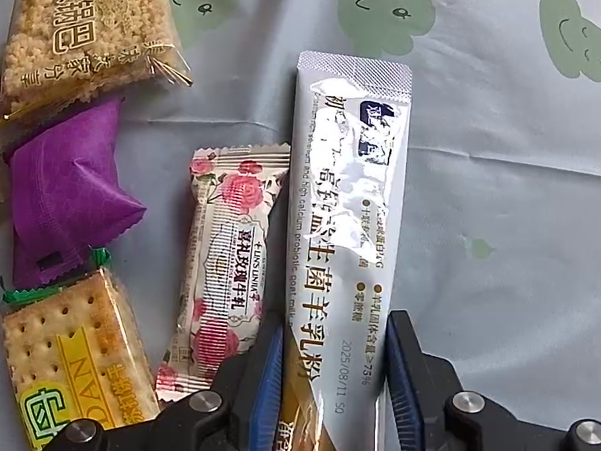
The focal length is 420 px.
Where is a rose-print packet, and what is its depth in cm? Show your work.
Position in the image: (229, 260)
Endpoints: (185, 265), (266, 277)
Span in pixels = √((266 - 185)² + (277 - 265)²) = 82 px
Real span ≈ 2.4 cm
Depth = focal length × real span / span in pixels = 420 × 2.4 / 82 = 12.3 cm
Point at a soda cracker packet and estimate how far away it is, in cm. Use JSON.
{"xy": [72, 363], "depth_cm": 9.8}
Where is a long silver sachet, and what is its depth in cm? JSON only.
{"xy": [349, 179], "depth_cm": 12.7}
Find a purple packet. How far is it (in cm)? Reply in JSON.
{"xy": [61, 194], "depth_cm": 11.0}
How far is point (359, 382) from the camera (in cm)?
10.9
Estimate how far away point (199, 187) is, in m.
0.129
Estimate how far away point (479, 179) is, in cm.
14.2
